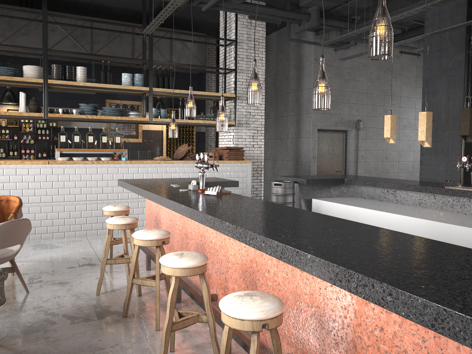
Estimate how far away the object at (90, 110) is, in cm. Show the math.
Endpoints: (79, 110), (97, 110)
Physical span ≈ 34.5 cm
Span in pixels = 97 - 79 = 18 px
Focal length ≈ 410 px
Distance from the camera = focal length × physical span / span in pixels = 410 × 34.5 / 18 = 785.8 cm
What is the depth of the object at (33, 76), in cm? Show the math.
Endpoints: (23, 75), (43, 75)
Physical span ≈ 36.1 cm
Span in pixels = 43 - 23 = 20 px
Distance from the camera = focal length × physical span / span in pixels = 410 × 36.1 / 20 = 740.0 cm
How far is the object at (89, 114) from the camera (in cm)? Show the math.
Endpoints: (80, 114), (97, 114)
Physical span ≈ 32.8 cm
Span in pixels = 97 - 80 = 17 px
Distance from the camera = focal length × physical span / span in pixels = 410 × 32.8 / 17 = 791.1 cm
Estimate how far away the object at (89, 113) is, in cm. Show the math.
Endpoints: (78, 112), (97, 112)
Physical span ≈ 36.7 cm
Span in pixels = 97 - 78 = 19 px
Distance from the camera = focal length × physical span / span in pixels = 410 × 36.7 / 19 = 791.9 cm
